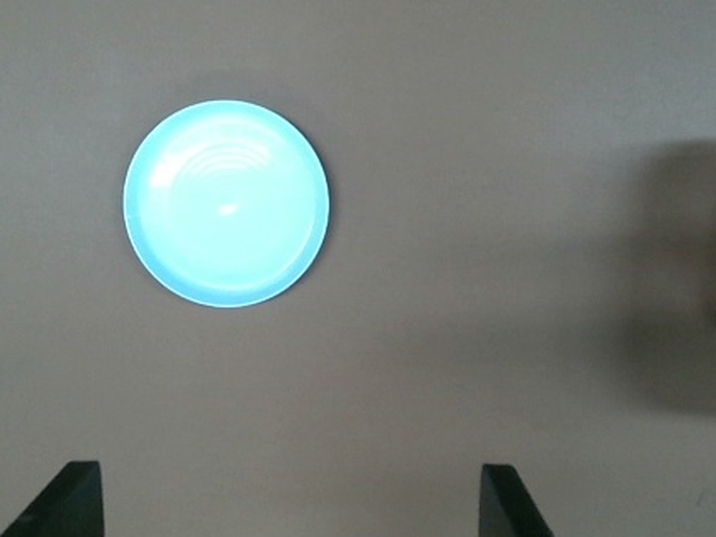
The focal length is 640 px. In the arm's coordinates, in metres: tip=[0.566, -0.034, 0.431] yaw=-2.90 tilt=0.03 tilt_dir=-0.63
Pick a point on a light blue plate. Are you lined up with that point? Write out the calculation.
Light blue plate: pixel (224, 189)
Spot straight below the gripper: (329, 294)
Error right in the picture ≈ -0.094 m
Error up in the picture ≈ 0.099 m
Picture right, in the arm's axes = (cos(yaw), sin(yaw)) = (cos(-2.90), sin(-2.90)) = (-0.971, -0.239)
Picture up, in the arm's axes = (-sin(yaw), cos(yaw)) = (0.239, -0.971)
Move = error right * picture right + error up * picture up = -0.094 * (-0.971, -0.239) + 0.099 * (0.239, -0.971) = (0.115, -0.074) m
Goal = tip + move = (0.566, -0.034) + (0.115, -0.074) = (0.681, -0.108) m
Length of the move = sqrt(0.115^2 + (-0.074)^2) = 0.137 m
Lined up (within 0.02 m)? 0.137 >= 0.02, so no
